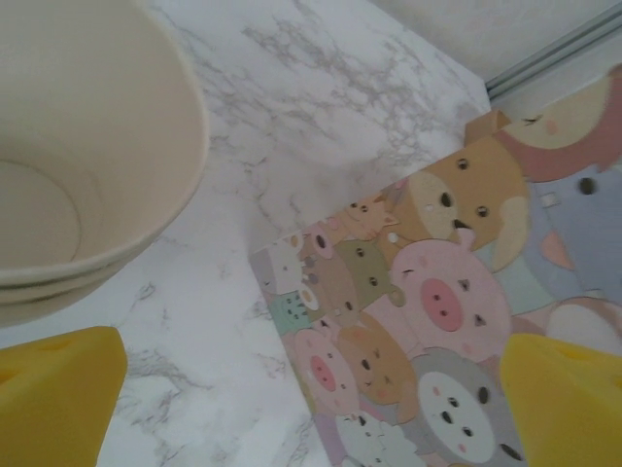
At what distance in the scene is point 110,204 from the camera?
0.15 m

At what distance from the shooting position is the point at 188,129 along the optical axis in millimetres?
107

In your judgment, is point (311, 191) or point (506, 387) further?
point (311, 191)

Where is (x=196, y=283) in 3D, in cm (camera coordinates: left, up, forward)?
(8.1, -3.7, 27.4)

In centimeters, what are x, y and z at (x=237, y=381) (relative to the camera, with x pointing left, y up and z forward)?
(5.2, -10.7, 27.2)

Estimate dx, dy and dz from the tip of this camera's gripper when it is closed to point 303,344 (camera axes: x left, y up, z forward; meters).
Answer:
(0.005, -0.054, 0.188)

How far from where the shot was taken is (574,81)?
27.68 inches

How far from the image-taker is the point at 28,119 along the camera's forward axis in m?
0.14

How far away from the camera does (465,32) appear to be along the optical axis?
2.180ft

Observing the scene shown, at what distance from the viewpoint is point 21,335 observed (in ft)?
0.67

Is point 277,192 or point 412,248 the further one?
point 277,192

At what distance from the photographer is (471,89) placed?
2.319 ft

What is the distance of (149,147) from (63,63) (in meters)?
0.04

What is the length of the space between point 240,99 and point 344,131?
132 mm

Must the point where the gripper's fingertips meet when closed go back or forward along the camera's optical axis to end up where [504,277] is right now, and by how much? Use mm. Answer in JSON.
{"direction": "forward", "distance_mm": 71}

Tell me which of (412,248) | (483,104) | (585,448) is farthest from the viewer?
(483,104)

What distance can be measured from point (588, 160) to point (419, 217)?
7.7 cm

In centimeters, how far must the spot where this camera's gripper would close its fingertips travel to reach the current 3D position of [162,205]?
5.4

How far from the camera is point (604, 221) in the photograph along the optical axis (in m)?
0.14

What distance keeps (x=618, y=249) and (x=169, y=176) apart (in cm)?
15.3

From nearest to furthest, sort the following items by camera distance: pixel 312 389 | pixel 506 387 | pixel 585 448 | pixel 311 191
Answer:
pixel 585 448 → pixel 506 387 → pixel 312 389 → pixel 311 191

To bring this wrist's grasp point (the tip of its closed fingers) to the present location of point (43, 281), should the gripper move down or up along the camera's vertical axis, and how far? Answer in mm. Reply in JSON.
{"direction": "up", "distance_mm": 20}

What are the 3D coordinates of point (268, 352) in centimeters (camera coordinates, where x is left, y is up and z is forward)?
(3.2, -9.3, 29.4)

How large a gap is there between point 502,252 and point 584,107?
0.207 ft

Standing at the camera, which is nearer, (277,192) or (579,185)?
(579,185)

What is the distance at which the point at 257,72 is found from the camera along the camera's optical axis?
1.220ft

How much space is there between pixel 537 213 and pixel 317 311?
153 mm
